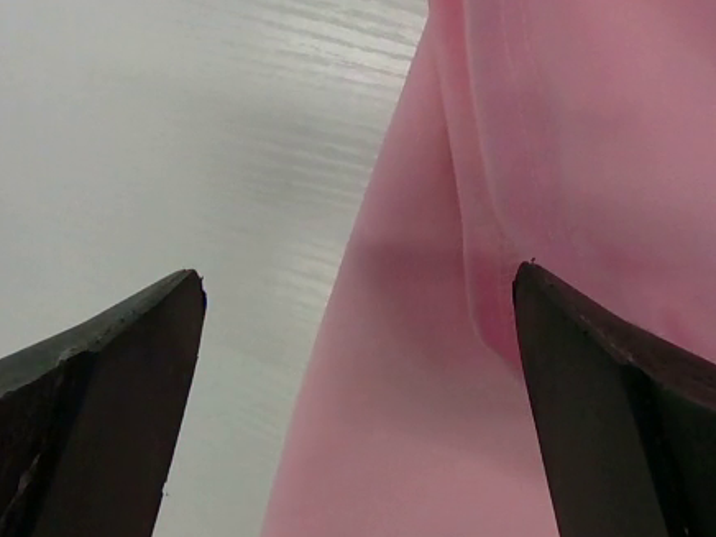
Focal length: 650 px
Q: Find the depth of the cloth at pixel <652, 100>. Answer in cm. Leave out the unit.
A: 15.0
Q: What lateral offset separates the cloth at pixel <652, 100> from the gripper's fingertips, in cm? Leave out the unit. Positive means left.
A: -6.8
